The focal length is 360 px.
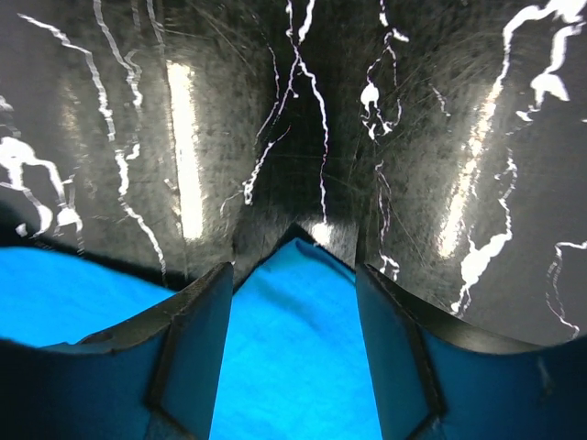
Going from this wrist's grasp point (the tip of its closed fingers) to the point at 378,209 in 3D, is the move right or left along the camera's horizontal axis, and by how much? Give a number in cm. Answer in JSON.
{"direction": "right", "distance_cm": 3.3}

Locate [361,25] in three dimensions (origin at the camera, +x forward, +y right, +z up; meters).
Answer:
(0.108, 0.020, 0.060)

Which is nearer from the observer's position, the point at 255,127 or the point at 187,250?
the point at 255,127

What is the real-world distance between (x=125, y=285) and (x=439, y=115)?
0.488ft

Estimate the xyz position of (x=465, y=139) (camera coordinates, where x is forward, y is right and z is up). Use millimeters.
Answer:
(124, 59, 29)

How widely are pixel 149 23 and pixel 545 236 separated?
16.4 cm

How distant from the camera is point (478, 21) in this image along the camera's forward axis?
0.348ft

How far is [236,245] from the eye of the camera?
153 millimetres

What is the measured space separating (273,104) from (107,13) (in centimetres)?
5.7

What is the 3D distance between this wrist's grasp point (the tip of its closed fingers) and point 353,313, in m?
0.040

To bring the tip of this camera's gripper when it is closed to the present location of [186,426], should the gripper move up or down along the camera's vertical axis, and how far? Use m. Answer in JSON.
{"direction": "down", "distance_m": 0.031}

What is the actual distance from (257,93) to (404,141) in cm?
5.4

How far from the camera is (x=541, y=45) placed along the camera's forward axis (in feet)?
0.356

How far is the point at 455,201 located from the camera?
0.137 metres

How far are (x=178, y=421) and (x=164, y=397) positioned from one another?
0.013 meters

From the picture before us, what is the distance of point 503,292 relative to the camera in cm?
15.9

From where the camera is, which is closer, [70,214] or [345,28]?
[345,28]

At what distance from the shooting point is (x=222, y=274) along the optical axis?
129mm

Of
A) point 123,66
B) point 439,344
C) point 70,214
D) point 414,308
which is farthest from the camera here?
point 70,214

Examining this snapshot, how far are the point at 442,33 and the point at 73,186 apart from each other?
14.4 centimetres

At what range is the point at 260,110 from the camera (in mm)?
123

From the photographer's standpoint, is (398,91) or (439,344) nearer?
(439,344)

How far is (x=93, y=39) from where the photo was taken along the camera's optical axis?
114mm

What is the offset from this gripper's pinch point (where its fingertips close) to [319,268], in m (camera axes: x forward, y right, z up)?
(0.005, 0.011, 0.000)

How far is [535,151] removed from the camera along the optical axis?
125 mm

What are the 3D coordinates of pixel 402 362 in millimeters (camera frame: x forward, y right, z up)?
(86, 25, -33)

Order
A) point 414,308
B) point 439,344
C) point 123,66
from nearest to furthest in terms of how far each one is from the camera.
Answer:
1. point 439,344
2. point 414,308
3. point 123,66
